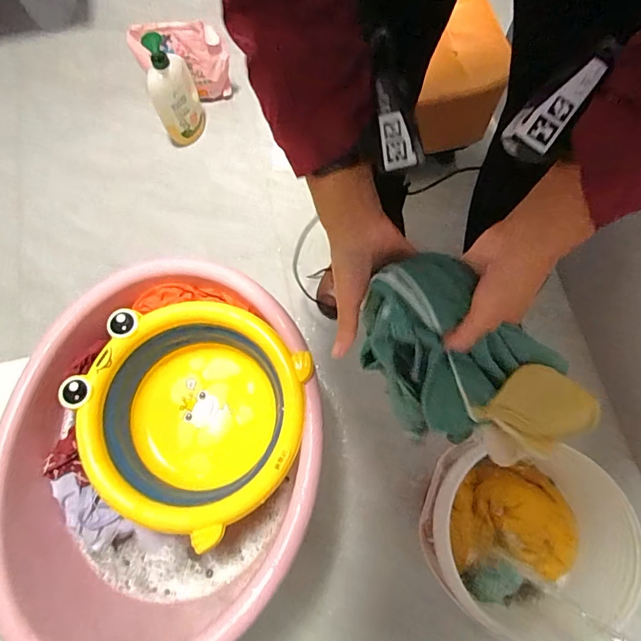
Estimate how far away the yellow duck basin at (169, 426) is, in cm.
63.8
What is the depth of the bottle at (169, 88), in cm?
101.2
